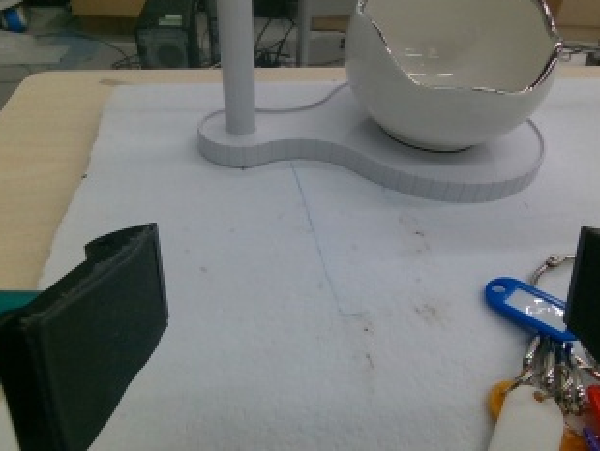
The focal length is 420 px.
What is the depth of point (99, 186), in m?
0.25
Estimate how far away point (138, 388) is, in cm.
16.3
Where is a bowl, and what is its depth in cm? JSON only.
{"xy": [451, 47], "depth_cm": 31.5}
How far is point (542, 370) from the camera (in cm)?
17.1
